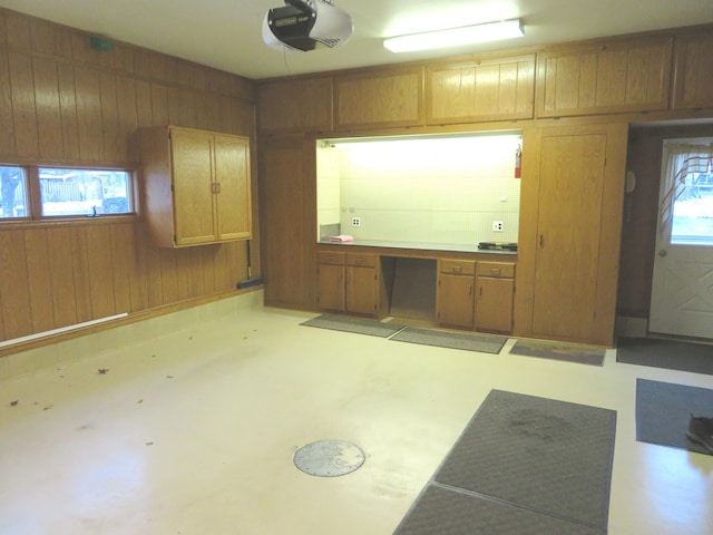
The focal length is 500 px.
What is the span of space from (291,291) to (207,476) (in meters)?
3.73

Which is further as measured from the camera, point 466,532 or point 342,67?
point 342,67

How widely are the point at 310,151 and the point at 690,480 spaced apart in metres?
4.76

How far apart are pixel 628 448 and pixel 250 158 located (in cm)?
481

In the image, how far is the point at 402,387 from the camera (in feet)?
12.5

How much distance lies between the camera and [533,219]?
4848 mm

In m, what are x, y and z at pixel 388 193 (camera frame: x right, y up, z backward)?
(0.38, 0.90, -6.06)

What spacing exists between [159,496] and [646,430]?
9.29ft

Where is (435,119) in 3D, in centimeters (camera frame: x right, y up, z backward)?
(82, 153, -519)

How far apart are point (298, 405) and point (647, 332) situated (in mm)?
3803

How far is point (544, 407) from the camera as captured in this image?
3.43m

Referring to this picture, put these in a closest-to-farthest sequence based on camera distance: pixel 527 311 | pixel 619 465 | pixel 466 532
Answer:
1. pixel 466 532
2. pixel 619 465
3. pixel 527 311

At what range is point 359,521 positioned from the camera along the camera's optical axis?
226 centimetres

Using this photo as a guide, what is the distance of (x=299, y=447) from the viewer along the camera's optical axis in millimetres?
2910

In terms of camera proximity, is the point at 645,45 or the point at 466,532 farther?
the point at 645,45

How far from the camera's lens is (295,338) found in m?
5.09

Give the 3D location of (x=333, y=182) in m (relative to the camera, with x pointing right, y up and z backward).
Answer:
(-0.29, 1.07, -6.27)

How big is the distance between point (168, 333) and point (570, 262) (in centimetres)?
409

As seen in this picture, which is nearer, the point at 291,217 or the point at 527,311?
the point at 527,311

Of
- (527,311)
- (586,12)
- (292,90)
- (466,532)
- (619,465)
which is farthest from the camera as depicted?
(292,90)

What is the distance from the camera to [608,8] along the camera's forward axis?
12.3 feet

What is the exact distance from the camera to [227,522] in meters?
2.26

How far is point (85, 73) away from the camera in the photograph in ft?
14.2
